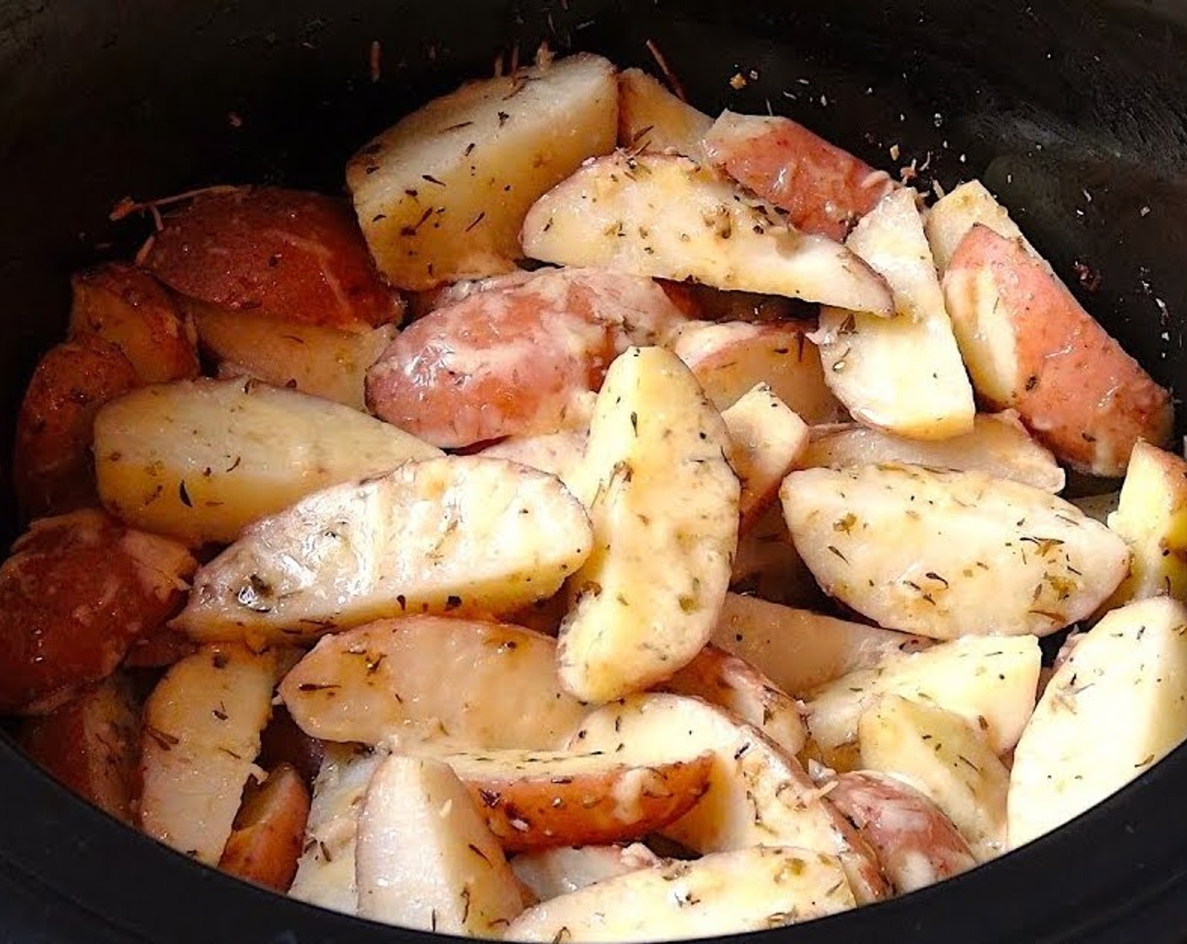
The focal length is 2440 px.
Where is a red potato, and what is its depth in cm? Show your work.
Location: (514, 354)
Edge pixels: (372, 409), (666, 297)
Size in the image = sqrt((666 - 372)**2 + (409 - 297)**2) = 315 px
Actual size ~ 5.9 cm
Distance = focal length * actual size / size in the image = 2440 * 5.9 / 315 = 45.7 cm
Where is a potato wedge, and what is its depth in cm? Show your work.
Location: (394, 552)
Edge pixels: (177, 616), (583, 510)
Size in the image = sqrt((583 - 177)**2 + (616 - 510)**2) = 420 px
Actual size ~ 7.3 cm
Distance = focal length * actual size / size in the image = 2440 * 7.3 / 420 = 42.4 cm
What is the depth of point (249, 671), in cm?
43.1
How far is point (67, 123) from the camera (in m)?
0.451
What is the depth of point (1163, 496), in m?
0.443
